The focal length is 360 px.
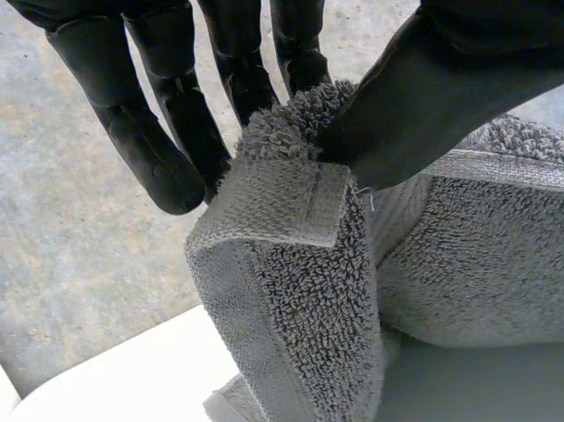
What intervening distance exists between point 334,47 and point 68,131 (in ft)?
1.638

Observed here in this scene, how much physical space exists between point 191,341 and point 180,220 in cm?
20.6

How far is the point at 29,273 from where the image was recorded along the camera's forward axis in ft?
1.883

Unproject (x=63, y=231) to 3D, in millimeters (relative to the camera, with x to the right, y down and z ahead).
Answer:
(-354, 34, 584)

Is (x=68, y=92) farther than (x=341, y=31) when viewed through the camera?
No

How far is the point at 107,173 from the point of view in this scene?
59.9 cm

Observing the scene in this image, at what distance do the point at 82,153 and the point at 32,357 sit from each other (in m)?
0.341

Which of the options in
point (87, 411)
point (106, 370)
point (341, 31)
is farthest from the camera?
point (341, 31)

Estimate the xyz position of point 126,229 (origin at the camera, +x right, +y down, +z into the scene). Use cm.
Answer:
(-26.3, 3.2, 61.2)

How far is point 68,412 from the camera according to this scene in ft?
1.579

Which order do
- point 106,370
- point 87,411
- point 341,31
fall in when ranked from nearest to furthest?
point 87,411 → point 106,370 → point 341,31

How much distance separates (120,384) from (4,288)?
251 mm

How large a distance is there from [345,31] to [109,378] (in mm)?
729

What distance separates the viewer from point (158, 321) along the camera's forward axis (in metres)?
0.636

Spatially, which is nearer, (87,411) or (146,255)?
(87,411)

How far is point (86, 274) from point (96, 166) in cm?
18.0

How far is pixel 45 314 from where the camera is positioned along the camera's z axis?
1.915 ft

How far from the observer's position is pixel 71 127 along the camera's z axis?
1.902 feet

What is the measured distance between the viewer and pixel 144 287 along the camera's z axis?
627 mm

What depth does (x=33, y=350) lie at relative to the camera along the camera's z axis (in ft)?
1.909

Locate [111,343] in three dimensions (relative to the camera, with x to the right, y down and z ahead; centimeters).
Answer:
(-29.0, 22.7, 61.5)

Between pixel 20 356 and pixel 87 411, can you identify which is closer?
pixel 87 411

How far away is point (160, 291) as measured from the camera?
2.081ft
